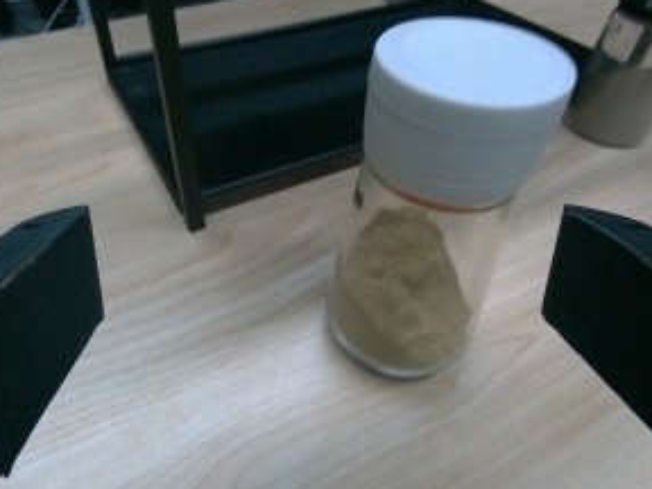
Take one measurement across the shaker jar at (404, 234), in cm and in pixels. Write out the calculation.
Physical span: about 13.8 cm
Endpoints: (354, 359), (491, 24)
Apparent span = sqrt((491 - 354)^2 + (359 - 24)^2) = 362 px
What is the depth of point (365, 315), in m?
0.19
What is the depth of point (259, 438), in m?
0.19
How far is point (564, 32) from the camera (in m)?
0.50
